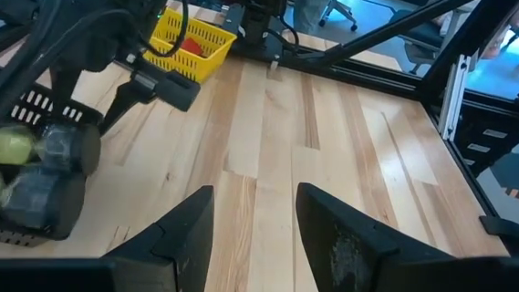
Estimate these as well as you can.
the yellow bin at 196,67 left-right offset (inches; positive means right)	-2.5
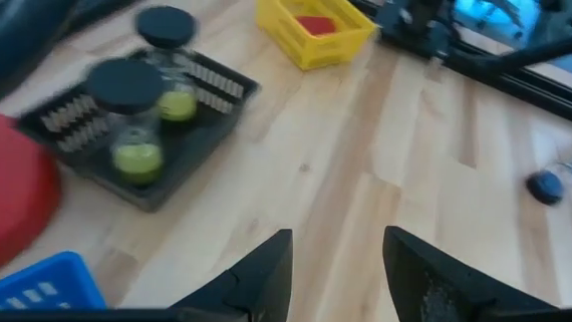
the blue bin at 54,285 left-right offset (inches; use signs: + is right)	-6.2
